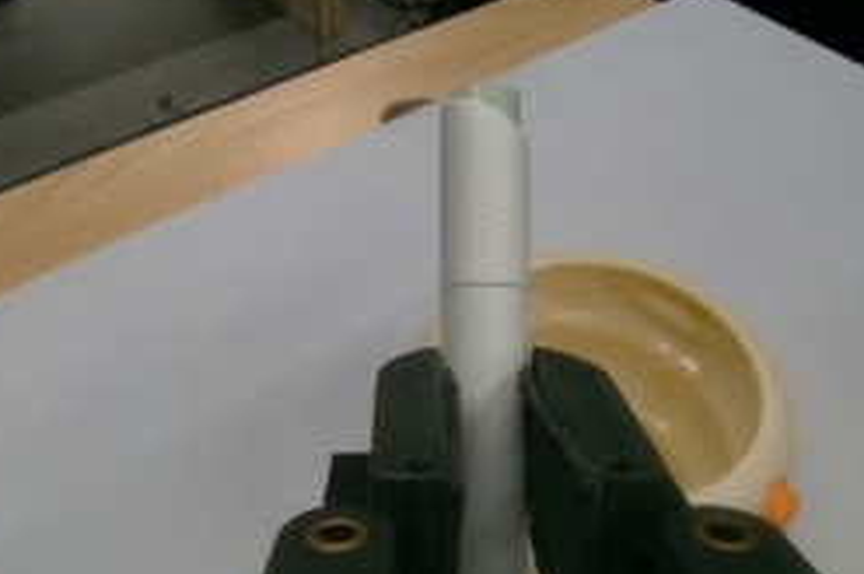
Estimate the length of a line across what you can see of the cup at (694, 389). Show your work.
Real size ≈ 8.5 cm
Edges: (559, 257), (789, 482)
Size in the image = √((789 - 559)² + (482 - 257)²) = 322 px
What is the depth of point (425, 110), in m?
0.437
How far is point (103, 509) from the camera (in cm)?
27.2
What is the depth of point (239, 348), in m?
0.321
